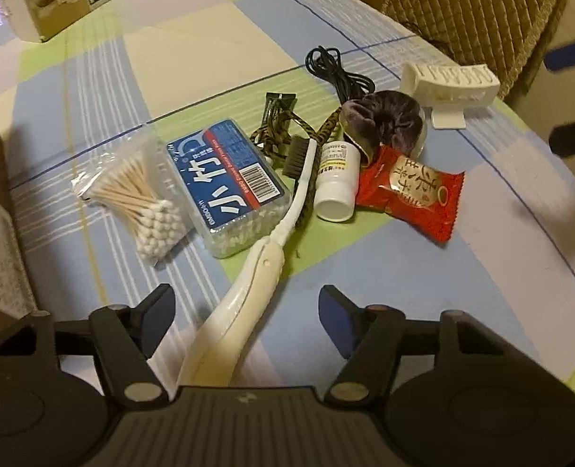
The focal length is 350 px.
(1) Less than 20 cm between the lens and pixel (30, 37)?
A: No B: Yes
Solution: A
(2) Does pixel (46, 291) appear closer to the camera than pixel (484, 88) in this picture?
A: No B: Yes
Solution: B
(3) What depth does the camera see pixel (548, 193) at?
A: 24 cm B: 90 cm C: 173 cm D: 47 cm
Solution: A
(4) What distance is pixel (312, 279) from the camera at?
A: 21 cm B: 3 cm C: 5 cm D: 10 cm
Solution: A
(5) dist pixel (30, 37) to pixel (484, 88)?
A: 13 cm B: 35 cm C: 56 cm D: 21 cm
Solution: C
